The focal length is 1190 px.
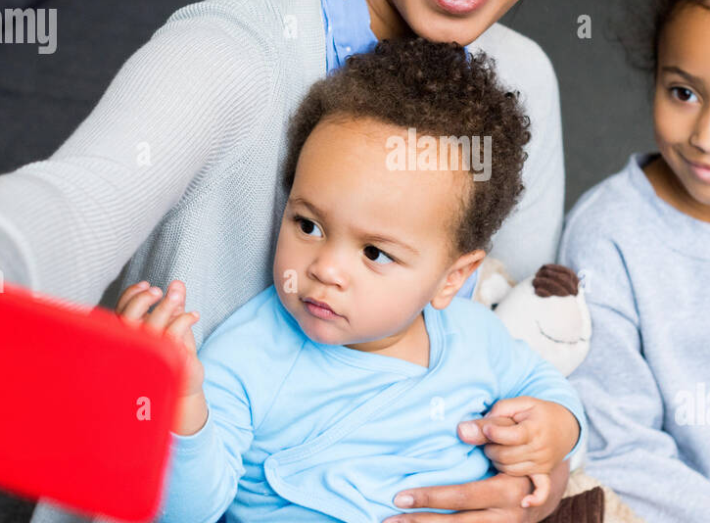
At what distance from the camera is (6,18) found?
6.48 feet

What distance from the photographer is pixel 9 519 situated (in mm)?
1261

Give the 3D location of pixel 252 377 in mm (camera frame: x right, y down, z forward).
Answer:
(-80, 91, 945)

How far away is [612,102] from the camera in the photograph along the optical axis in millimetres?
2751

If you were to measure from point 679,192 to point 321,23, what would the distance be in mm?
529

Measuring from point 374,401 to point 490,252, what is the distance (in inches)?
13.5

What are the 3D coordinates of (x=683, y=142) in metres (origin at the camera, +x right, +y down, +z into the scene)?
(0.34, -0.12, 1.21)

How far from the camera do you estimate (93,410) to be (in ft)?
1.45

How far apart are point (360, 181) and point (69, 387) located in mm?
483

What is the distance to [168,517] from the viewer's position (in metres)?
0.86

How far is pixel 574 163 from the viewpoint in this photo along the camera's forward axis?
8.40 ft

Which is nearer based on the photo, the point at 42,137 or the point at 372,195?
the point at 372,195

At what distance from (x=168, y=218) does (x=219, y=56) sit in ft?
0.46

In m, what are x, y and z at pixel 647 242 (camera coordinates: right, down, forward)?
(0.31, -0.02, 1.26)

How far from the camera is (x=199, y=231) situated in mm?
934

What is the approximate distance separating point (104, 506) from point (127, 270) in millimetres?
605

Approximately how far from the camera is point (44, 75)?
1.84m

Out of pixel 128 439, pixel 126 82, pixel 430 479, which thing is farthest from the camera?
pixel 430 479

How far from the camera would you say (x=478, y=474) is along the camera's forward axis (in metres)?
1.01

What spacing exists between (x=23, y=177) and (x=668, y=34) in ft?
2.62

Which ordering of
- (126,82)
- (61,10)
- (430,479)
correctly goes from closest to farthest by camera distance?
(126,82) → (430,479) → (61,10)

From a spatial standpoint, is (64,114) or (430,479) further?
(64,114)

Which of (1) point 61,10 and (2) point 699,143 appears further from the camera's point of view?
(1) point 61,10
